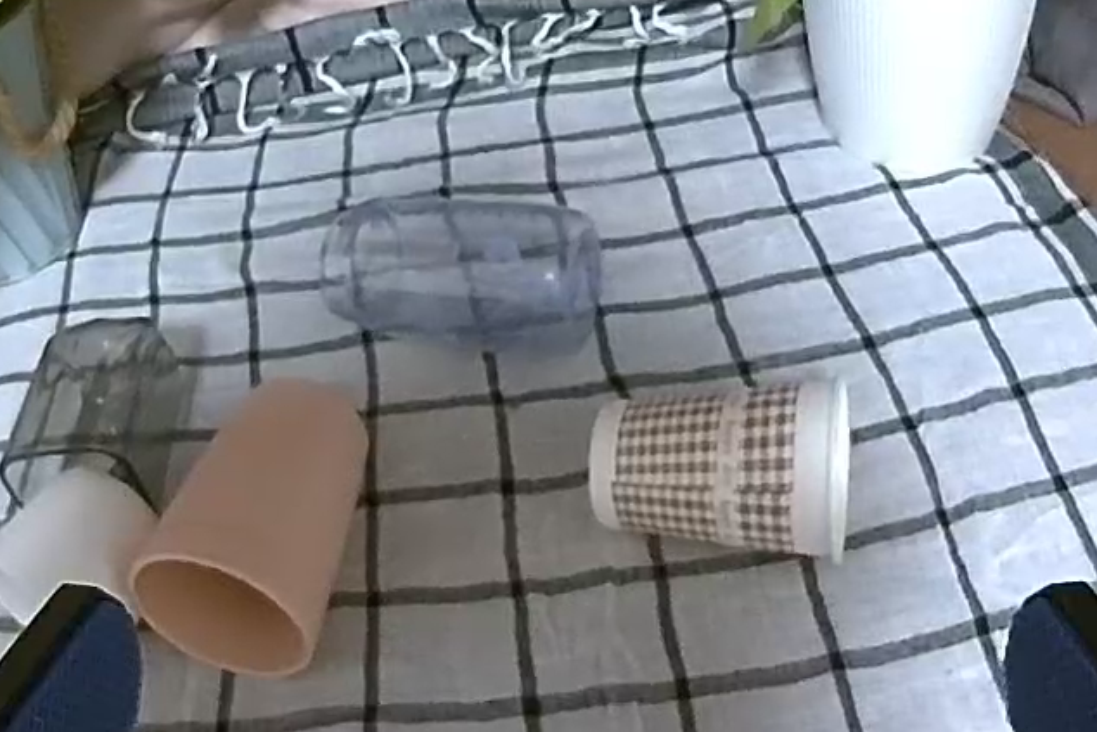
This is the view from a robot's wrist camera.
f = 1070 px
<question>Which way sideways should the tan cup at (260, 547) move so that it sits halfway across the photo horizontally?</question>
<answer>Right</answer>
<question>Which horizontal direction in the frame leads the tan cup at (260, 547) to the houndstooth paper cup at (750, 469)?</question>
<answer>Right</answer>
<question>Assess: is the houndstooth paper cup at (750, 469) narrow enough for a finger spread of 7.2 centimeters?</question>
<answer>Yes</answer>
